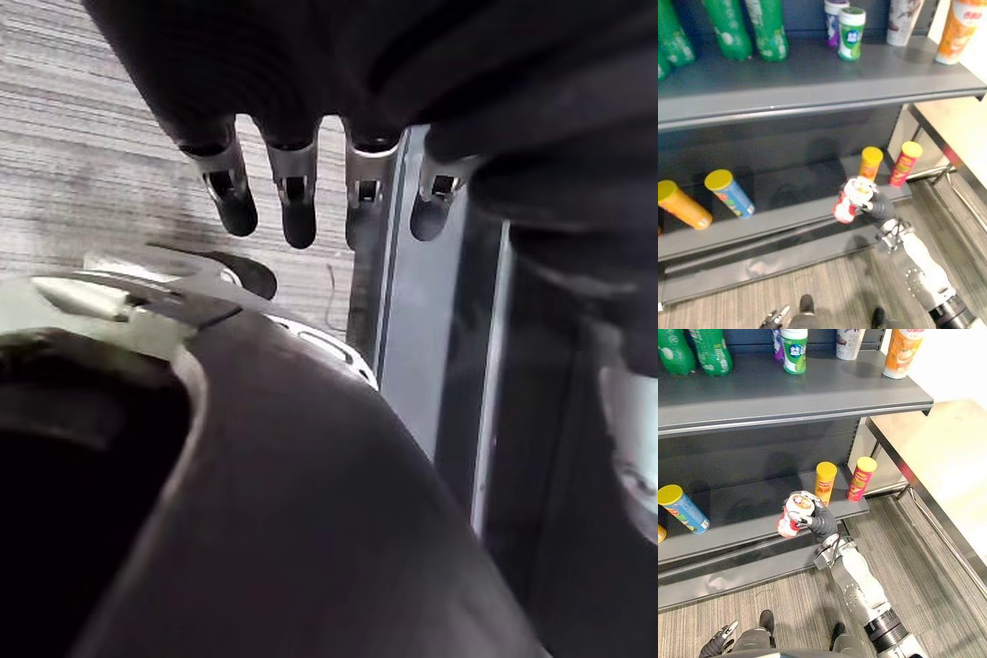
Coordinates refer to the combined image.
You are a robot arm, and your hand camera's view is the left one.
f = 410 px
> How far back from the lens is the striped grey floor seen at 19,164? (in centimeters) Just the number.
49.9
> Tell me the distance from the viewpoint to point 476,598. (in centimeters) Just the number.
5.6
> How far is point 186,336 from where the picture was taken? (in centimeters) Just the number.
11.1
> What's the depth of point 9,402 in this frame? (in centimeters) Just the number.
9.6
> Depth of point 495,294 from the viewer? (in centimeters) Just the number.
57.0
